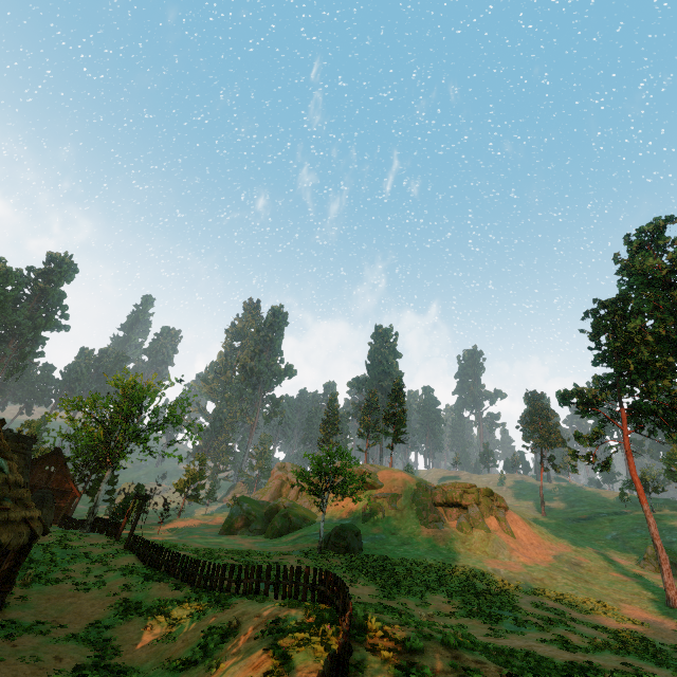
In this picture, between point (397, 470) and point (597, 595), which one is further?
point (397, 470)

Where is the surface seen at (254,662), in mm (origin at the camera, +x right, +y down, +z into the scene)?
(-2327, 8972, 9367)

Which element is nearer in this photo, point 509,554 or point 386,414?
point 509,554

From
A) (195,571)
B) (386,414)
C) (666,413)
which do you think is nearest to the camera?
(195,571)

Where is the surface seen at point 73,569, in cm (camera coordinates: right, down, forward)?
(-1681, 1466, 2147)

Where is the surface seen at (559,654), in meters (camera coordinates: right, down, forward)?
(10.83, 15.51, 16.62)

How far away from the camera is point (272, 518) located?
48.1 m

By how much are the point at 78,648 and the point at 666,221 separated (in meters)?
66.0

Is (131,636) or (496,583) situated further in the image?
(496,583)

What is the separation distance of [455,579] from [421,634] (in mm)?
22936

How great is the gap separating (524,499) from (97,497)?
81220 millimetres

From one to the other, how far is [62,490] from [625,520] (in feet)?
273

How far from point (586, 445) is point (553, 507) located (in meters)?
45.1

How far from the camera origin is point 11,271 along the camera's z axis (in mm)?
75188

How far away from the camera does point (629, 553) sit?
4419 cm

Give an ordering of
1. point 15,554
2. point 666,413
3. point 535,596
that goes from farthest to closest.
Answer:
point 666,413 → point 535,596 → point 15,554

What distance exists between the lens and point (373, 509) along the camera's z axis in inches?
1813

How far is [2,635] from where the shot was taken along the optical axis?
13.4m

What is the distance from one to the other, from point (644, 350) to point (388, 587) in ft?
110

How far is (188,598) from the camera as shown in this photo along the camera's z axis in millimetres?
16922

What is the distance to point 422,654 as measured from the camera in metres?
9.14

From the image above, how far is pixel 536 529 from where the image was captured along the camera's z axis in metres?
43.8

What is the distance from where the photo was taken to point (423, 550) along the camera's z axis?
36.5m
